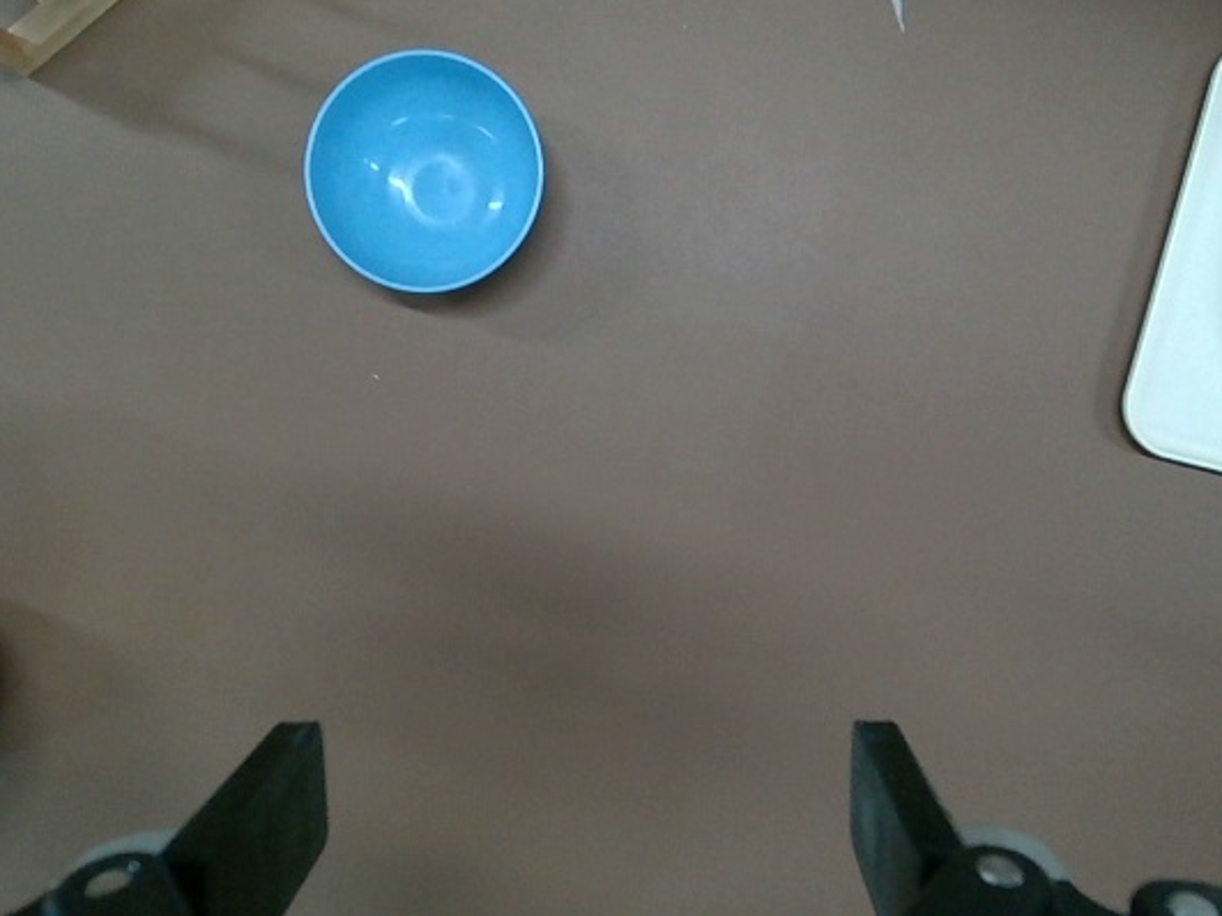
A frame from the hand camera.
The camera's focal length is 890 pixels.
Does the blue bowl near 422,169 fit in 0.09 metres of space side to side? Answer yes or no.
no
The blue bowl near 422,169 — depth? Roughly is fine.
0.54 metres
